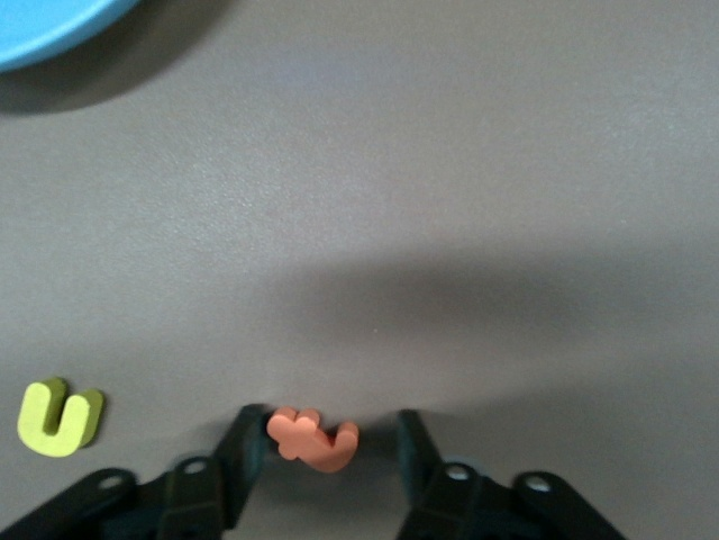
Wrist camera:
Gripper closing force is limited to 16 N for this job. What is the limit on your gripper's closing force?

The closing force is limited to 16 N.

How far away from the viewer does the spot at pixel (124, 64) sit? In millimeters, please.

150 millimeters

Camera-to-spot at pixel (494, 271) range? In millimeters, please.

148 millimeters

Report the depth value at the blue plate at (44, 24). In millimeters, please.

127 millimeters

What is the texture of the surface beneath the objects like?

The grey surface has a fine, slightly grainy texture with a soft sheen.

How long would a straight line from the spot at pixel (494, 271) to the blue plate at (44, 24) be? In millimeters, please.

158 millimeters

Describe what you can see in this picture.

A black gripper is positioned around a small orange piece on a grey surface, with a yellow-green U-shaped piece to the left and the edge of a blue round object in the top left corner.

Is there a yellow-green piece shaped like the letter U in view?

Yes, there is.

